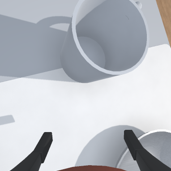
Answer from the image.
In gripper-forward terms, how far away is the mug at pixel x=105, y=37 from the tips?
3.7 in.
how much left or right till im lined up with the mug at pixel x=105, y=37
Right by 1.0 in.
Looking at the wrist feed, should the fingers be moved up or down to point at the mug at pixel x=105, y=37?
Up.
